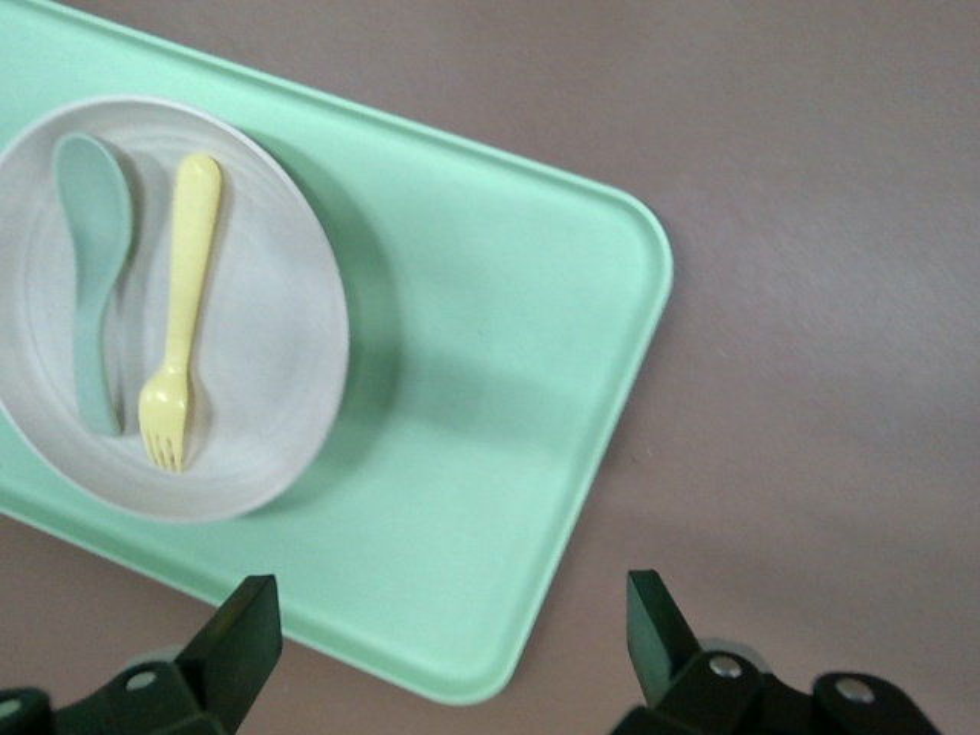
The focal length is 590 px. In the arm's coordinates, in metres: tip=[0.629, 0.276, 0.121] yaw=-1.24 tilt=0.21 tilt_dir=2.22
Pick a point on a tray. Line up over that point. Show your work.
Tray: at (506, 276)
Going straight down, the gripper lands at: (517, 452)
Gap right in the image: about -0.005 m
Gap up in the image: about 0.082 m
Image right, in the arm's axes = (cos(yaw), sin(yaw)) = (cos(-1.24), sin(-1.24)) = (0.325, -0.946)
Image up, in the arm's axes = (-sin(yaw), cos(yaw)) = (0.946, 0.325)
Move = gap right * image right + gap up * image up = -0.005 * (0.325, -0.946) + 0.082 * (0.946, 0.325) = (0.076, 0.031) m
Goal = tip + move = (0.629, 0.276) + (0.076, 0.031) = (0.705, 0.307) m
Distance to move = sqrt(0.076^2 + 0.031^2) = 0.082 m
Lined up already (within 0.02 m)? 0.082 >= 0.02, so no
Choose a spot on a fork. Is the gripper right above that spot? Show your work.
Fork: at (164, 397)
Going straight down, the gripper lands at: (517, 452)
Gap right in the image: about -0.173 m
Gap up in the image: about 0.025 m
Image right, in the arm's axes = (cos(yaw), sin(yaw)) = (cos(-1.24), sin(-1.24)) = (0.325, -0.946)
Image up, in the arm's axes = (-sin(yaw), cos(yaw)) = (0.946, 0.325)
Move = gap right * image right + gap up * image up = -0.173 * (0.325, -0.946) + 0.025 * (0.946, 0.325) = (-0.033, 0.172) m
Goal = tip + move = (0.629, 0.276) + (-0.033, 0.172) = (0.596, 0.448) m
Distance to move = sqrt((-0.033)^2 + 0.172^2) = 0.175 m
Lined up (within 0.02 m)? 0.175 >= 0.02, so no
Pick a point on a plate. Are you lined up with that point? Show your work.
Plate: at (270, 352)
Going straight down, the gripper lands at: (517, 452)
Gap right in the image: about -0.121 m
Gap up in the image: about 0.046 m
Image right, in the arm's axes = (cos(yaw), sin(yaw)) = (cos(-1.24), sin(-1.24)) = (0.325, -0.946)
Image up, in the arm's axes = (-sin(yaw), cos(yaw)) = (0.946, 0.325)
Move = gap right * image right + gap up * image up = -0.121 * (0.325, -0.946) + 0.046 * (0.946, 0.325) = (0.004, 0.129) m
Goal = tip + move = (0.629, 0.276) + (0.004, 0.129) = (0.633, 0.405) m
Distance to move = sqrt(0.004^2 + 0.129^2) = 0.129 m
Lined up (within 0.02 m)? 0.129 >= 0.02, so no
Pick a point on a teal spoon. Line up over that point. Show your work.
Teal spoon: at (94, 192)
Going straight down, the gripper lands at: (517, 452)
Gap right in the image: about -0.188 m
Gap up in the image: about 0.122 m
Image right, in the arm's axes = (cos(yaw), sin(yaw)) = (cos(-1.24), sin(-1.24)) = (0.325, -0.946)
Image up, in the arm's axes = (-sin(yaw), cos(yaw)) = (0.946, 0.325)
Move = gap right * image right + gap up * image up = -0.188 * (0.325, -0.946) + 0.122 * (0.946, 0.325) = (0.054, 0.217) m
Goal = tip + move = (0.629, 0.276) + (0.054, 0.217) = (0.683, 0.493) m
Distance to move = sqrt(0.054^2 + 0.217^2) = 0.224 m
Lined up already (within 0.02 m)? 0.224 >= 0.02, so no
